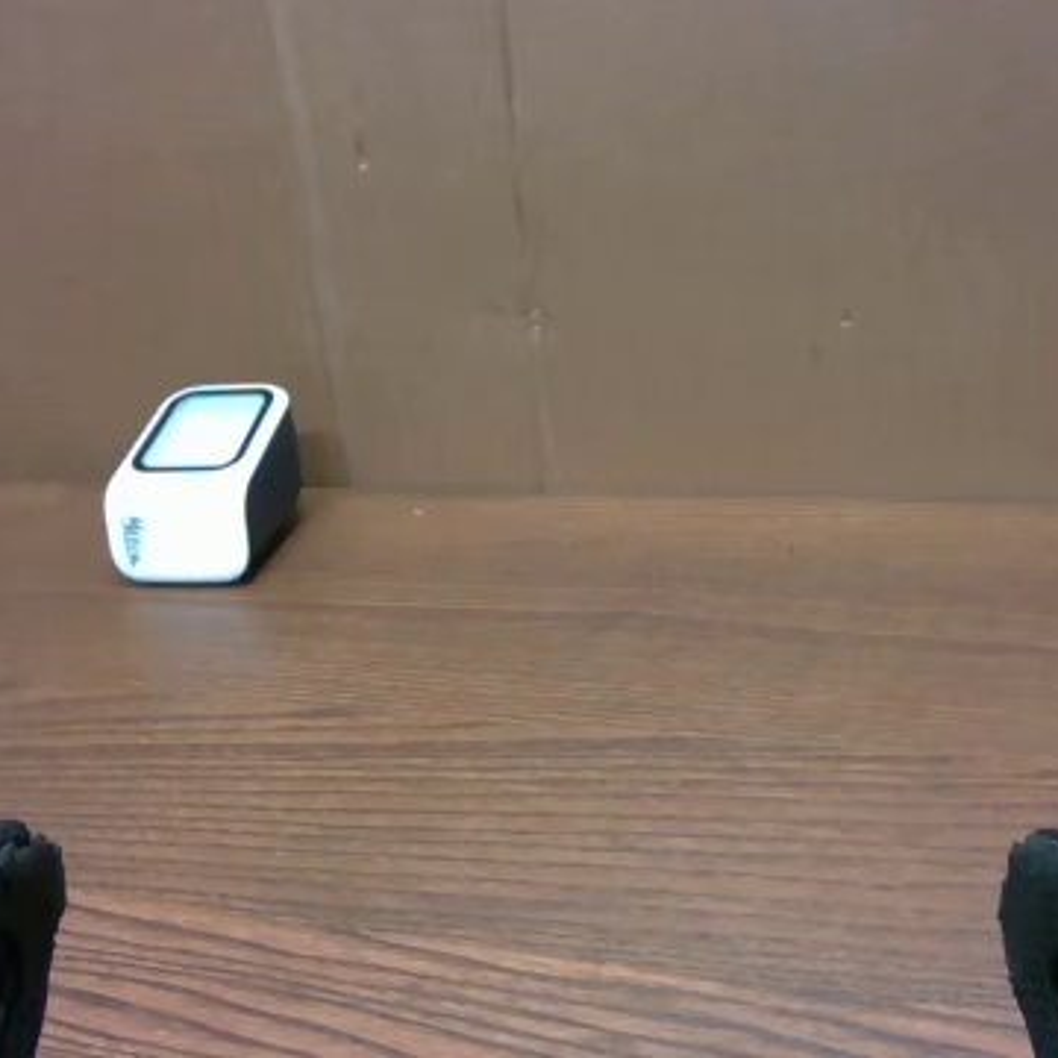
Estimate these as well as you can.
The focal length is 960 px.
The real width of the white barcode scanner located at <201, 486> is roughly 11 cm.
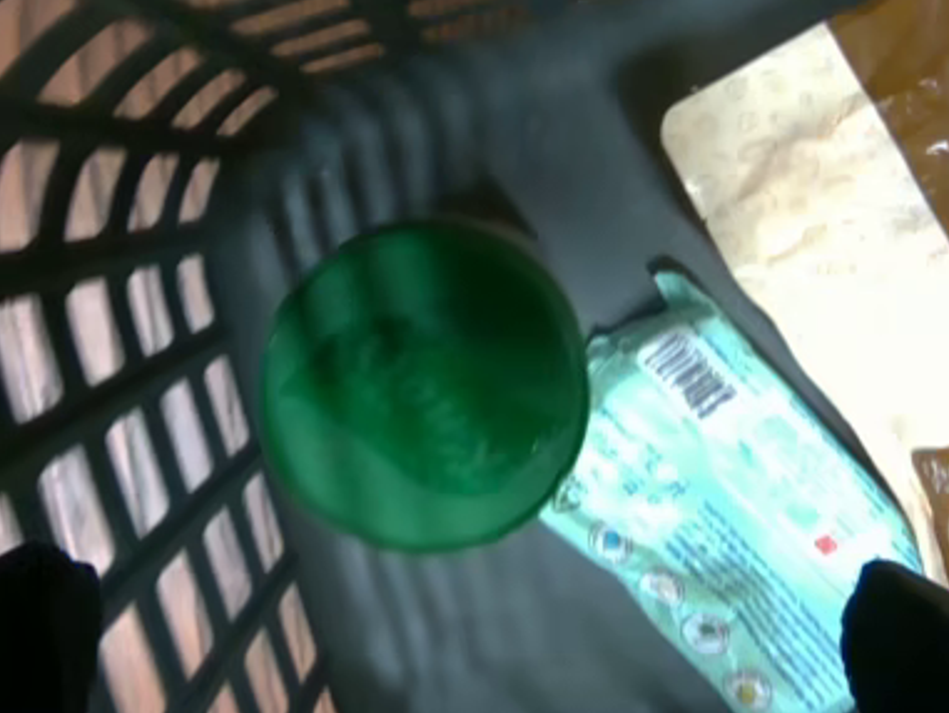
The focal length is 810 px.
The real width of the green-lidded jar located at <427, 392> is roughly 7 cm.
